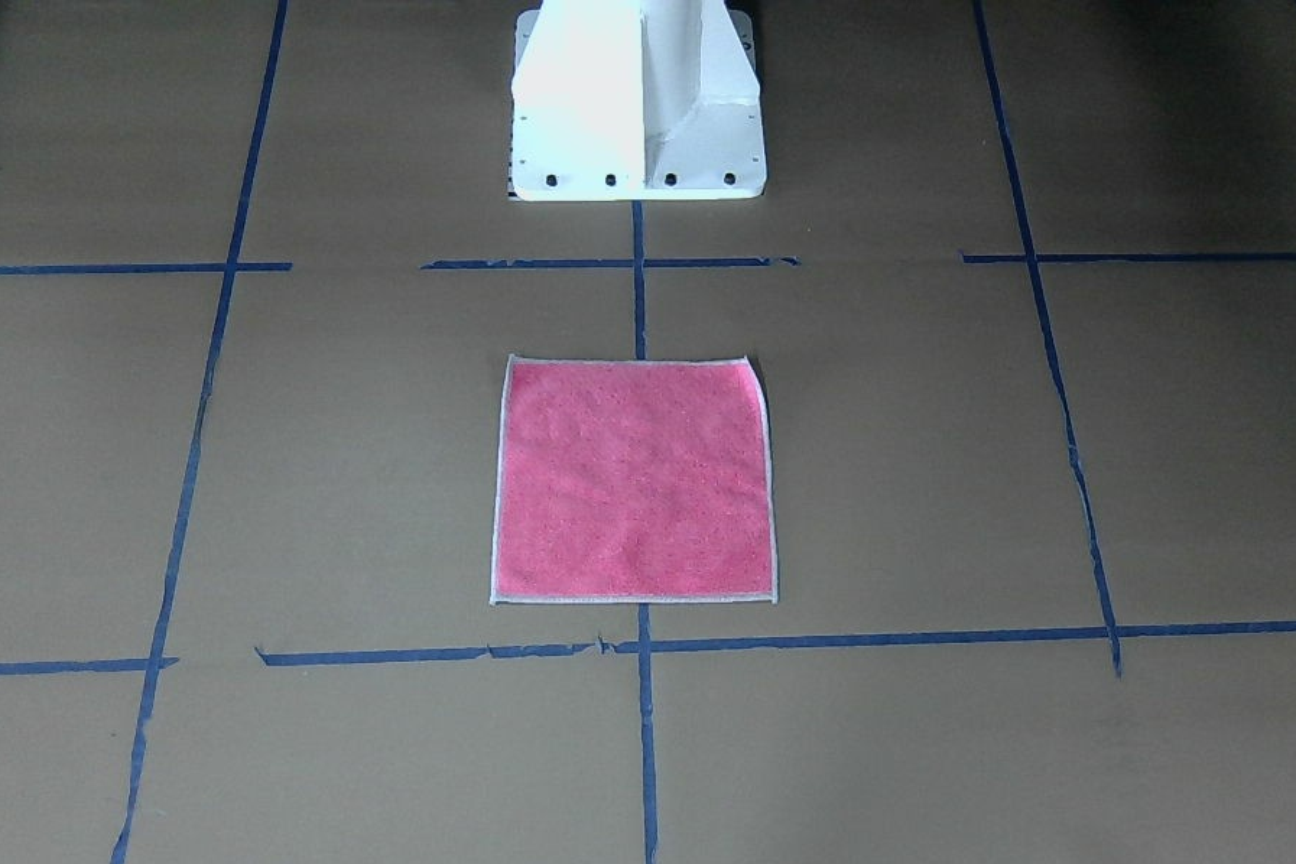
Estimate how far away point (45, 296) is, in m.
0.957
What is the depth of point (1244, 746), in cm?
82.2
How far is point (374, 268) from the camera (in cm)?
98.0
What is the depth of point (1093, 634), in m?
0.858
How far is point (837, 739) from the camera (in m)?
0.814
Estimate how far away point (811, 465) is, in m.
0.916
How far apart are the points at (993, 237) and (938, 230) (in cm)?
5.7
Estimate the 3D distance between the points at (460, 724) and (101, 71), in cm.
83.4
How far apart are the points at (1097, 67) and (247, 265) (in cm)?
94.7
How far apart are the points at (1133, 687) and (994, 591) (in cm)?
13.7
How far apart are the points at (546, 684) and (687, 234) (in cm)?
48.1
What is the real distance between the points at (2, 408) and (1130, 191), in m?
1.131
